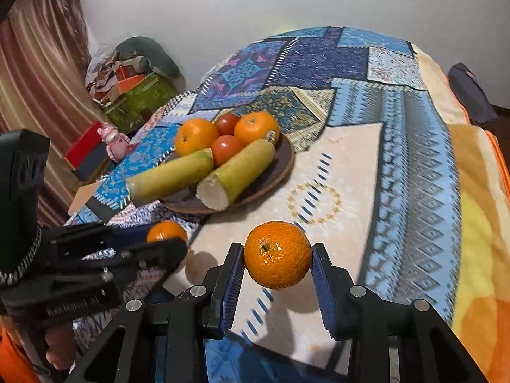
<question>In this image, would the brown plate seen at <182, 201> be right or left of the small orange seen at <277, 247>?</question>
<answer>left</answer>
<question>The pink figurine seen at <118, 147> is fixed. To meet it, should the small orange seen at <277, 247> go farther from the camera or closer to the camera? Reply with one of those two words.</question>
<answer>farther</answer>
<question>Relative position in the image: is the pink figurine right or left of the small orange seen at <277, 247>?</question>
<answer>left</answer>
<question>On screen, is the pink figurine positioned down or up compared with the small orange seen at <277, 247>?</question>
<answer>up</answer>
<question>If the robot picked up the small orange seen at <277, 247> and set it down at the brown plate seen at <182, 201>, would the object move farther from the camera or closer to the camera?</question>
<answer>farther</answer>
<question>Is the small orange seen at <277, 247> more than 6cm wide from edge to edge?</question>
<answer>no</answer>
